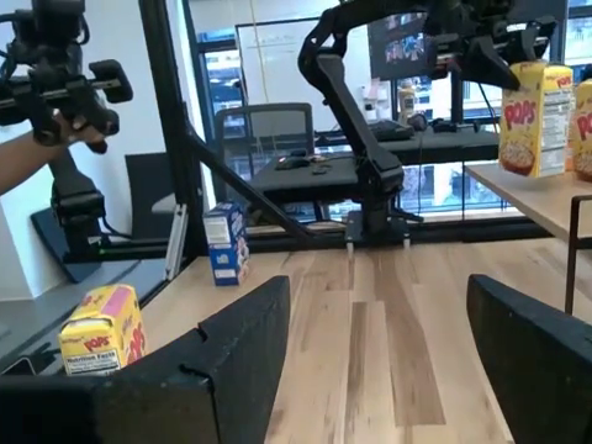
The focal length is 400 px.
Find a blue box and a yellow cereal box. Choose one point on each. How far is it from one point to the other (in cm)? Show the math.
Blue box: at (223, 220), depth ≈ 61.8 cm
Yellow cereal box: at (537, 105), depth ≈ 44.9 cm
Difference across the image ≈ 42.4 cm
Depth difference = 61.8 - 44.9 = 16.9 cm
Total distance = sqrt(difference across the image^2 + depth difference^2) = sqrt(42.4^2 + 16.9^2) = 45.6 cm
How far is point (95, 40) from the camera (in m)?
3.19
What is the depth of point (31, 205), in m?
2.78
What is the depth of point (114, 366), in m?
0.32
